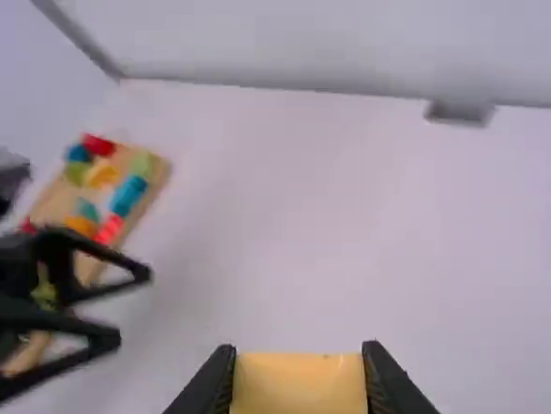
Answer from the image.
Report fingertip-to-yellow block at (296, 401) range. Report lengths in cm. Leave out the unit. 1.2
